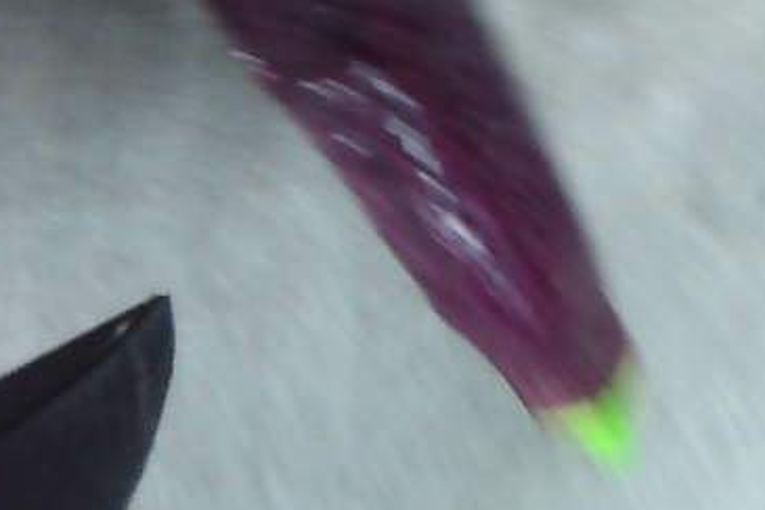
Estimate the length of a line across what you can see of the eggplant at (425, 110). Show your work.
Actual span: about 3.9 cm
Edges: (338, 169), (500, 60)
Apparent span = sqrt((500 - 338)^2 + (169 - 60)^2) = 195 px
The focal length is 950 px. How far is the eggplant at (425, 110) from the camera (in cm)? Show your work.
Distance from the camera = focal length * actual span / apparent span = 950 * 3.9 / 195 = 19.0 cm
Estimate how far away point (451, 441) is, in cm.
22.8
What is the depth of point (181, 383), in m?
0.198
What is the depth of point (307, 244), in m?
0.209
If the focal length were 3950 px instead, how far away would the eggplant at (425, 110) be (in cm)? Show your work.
Distance from the camera = focal length * actual span / apparent span = 3950 * 3.9 / 195 = 79.0 cm
